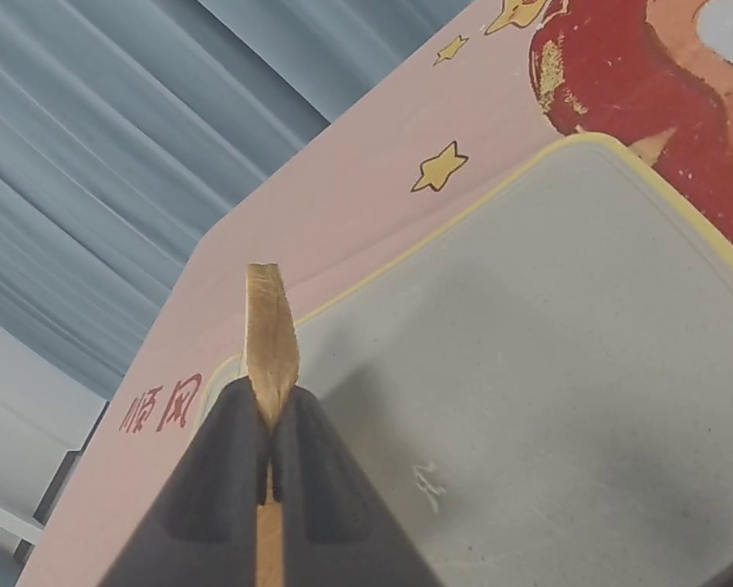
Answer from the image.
Depth estimate for the board seen at <581, 346>, please. No need to be exact. Reply in plain English.
Answer: The camera is 112 mm from the board seen at <581, 346>.
How far from the surface at <191, 341> is the board seen at <581, 346>? No need to be exact. Reply in plain English.
Answer: roughly 312 mm
Work out how far the surface at <11, 87> is from the camera's viewpoint. No need to be exact. Reply in plain English.
Answer: Somewhere near 838 mm.
the camera and the surface at <268, 62> less than 1000 mm apart?
Answer: Yes.
